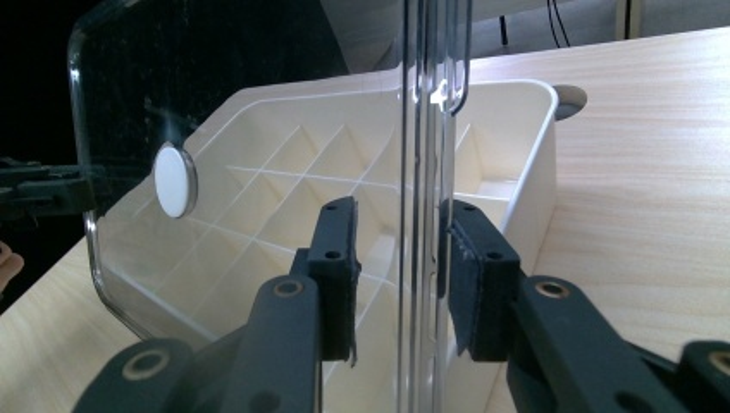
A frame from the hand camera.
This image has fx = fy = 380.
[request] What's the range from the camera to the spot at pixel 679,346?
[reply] That's 16.3 centimetres.
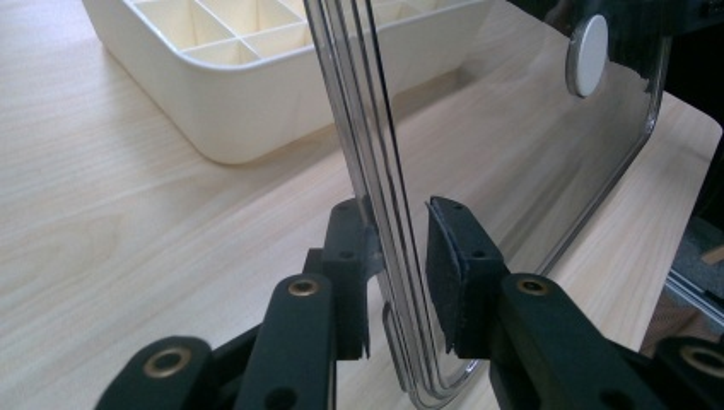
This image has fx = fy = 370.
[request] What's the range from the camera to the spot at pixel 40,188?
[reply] That's 20.3 centimetres.
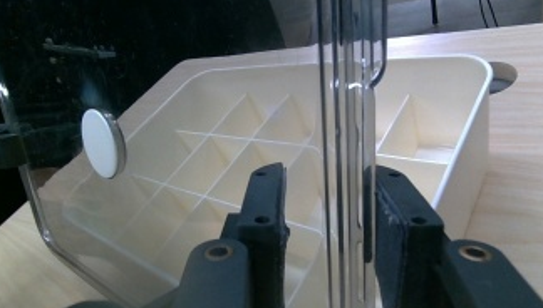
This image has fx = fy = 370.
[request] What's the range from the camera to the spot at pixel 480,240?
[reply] That's 20.8 centimetres.
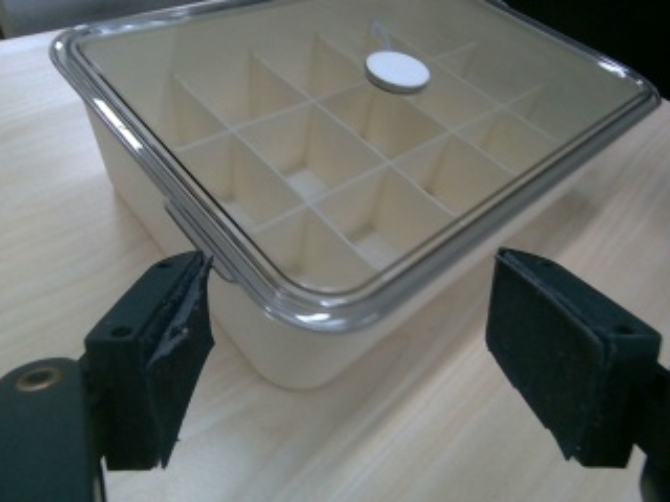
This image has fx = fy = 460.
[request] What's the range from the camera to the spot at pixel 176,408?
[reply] That's 7.7 centimetres.
